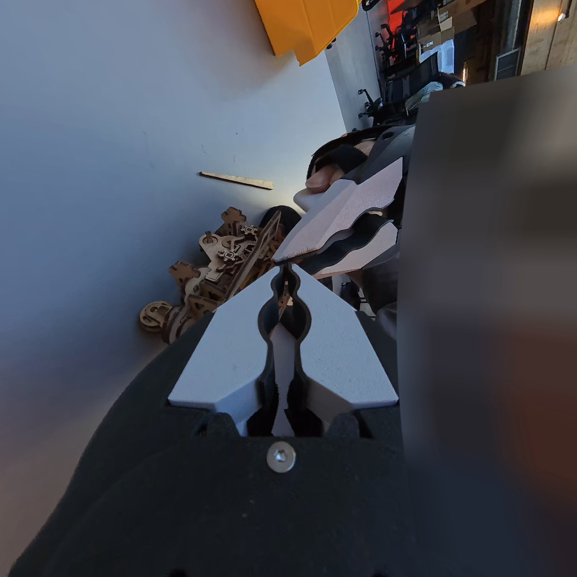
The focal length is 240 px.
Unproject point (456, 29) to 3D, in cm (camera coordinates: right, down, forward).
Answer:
(318.8, -490.0, 458.2)

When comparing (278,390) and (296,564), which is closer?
(296,564)

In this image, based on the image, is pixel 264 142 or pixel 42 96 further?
pixel 264 142

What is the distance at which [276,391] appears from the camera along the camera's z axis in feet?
0.894

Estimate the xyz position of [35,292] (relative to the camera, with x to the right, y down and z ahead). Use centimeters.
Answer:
(-11.9, 0.2, 11.4)

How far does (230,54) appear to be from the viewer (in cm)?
23.0

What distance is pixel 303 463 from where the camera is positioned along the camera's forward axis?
49 mm

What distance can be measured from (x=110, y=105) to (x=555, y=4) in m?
8.207

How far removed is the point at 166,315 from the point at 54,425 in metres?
0.071

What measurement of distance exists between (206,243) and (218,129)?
119mm

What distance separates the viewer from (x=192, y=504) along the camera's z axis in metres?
0.044

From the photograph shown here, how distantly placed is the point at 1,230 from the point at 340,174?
17.8cm

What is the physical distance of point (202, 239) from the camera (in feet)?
0.557

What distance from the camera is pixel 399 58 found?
450.9 centimetres

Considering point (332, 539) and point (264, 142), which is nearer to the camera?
point (332, 539)

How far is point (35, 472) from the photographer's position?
0.112 metres

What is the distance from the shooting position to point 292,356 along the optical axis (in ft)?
1.020
